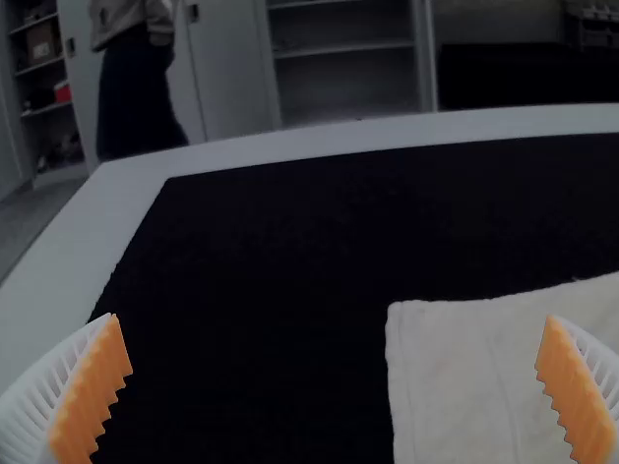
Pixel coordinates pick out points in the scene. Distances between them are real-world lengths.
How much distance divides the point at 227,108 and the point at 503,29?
7.200 feet

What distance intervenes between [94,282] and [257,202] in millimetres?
253

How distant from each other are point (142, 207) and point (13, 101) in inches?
136.98

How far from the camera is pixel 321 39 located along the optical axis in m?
3.682

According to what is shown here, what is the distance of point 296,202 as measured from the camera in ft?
2.376

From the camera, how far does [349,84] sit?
3858 millimetres

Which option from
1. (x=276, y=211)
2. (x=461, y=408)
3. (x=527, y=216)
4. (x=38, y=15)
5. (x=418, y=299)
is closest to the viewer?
(x=461, y=408)

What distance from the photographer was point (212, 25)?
326.8 centimetres

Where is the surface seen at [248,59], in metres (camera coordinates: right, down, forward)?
(-0.410, -1.133, 3.382)

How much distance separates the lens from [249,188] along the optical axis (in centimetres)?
79.3

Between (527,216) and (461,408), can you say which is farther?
(527,216)

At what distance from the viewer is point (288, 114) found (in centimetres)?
393.9

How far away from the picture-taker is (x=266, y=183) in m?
0.801

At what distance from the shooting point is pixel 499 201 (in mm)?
647

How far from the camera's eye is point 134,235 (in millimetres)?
701

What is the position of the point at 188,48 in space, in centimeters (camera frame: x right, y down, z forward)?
(-81.9, -122.2, 333.9)

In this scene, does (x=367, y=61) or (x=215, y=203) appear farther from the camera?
(x=367, y=61)

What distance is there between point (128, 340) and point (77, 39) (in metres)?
3.107

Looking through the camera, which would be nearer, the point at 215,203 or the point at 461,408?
the point at 461,408

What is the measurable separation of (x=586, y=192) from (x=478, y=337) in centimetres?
35.3

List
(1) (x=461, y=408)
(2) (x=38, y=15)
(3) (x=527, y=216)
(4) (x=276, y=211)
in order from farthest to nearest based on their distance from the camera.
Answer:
(2) (x=38, y=15), (4) (x=276, y=211), (3) (x=527, y=216), (1) (x=461, y=408)

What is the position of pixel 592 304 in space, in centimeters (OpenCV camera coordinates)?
(25.5, 6.5, 42.7)

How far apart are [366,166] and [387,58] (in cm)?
321.1
